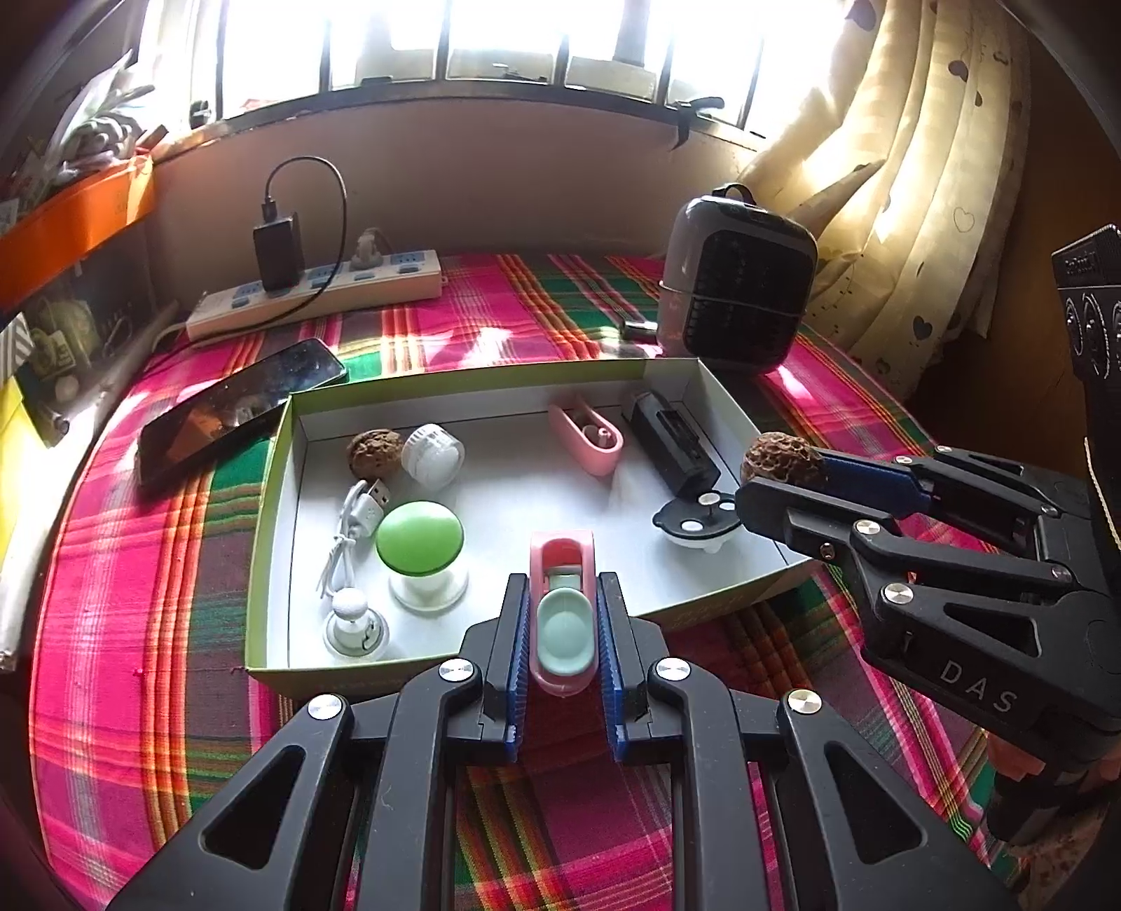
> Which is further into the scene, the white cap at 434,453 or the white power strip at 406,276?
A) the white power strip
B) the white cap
A
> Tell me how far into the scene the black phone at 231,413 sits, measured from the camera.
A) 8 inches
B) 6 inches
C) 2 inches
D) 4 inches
A
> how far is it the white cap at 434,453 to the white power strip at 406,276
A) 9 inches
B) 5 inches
A
